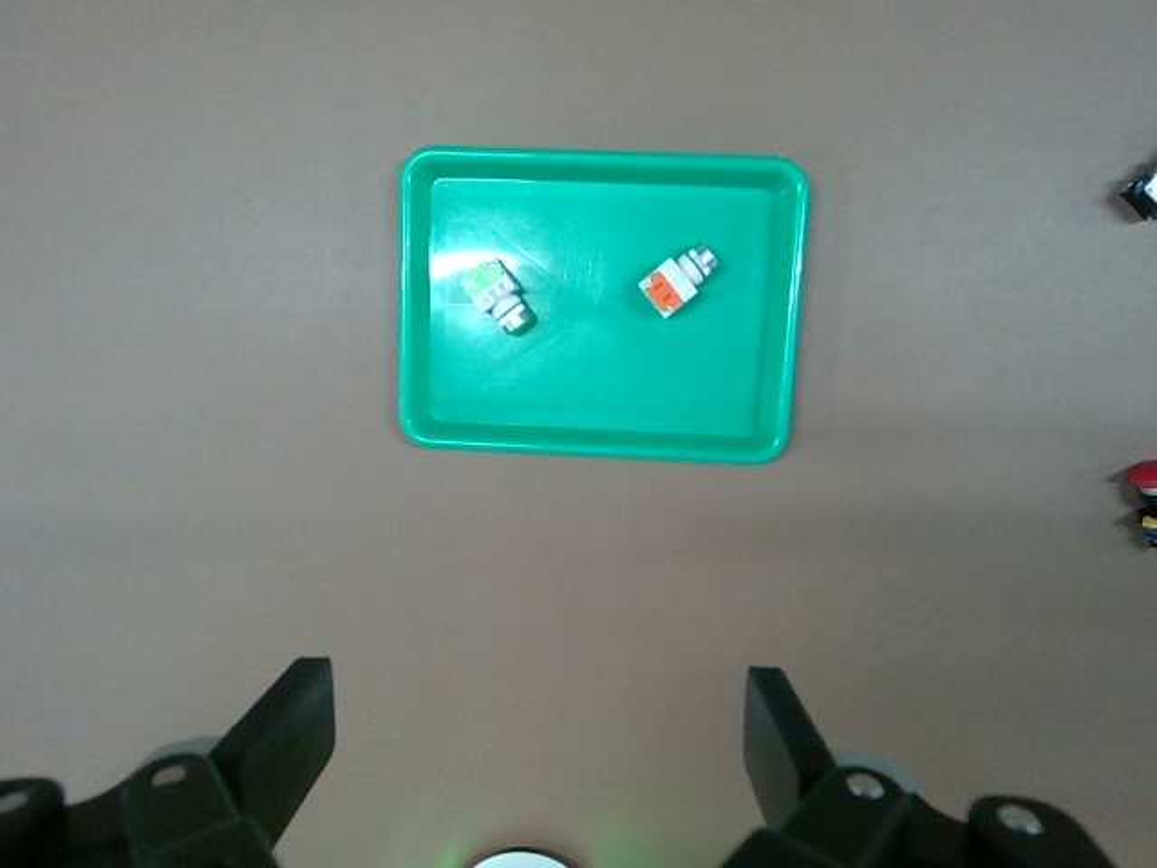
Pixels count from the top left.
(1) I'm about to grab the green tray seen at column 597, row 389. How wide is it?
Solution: ~0.339 m
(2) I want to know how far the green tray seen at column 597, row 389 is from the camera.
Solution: ~0.623 m
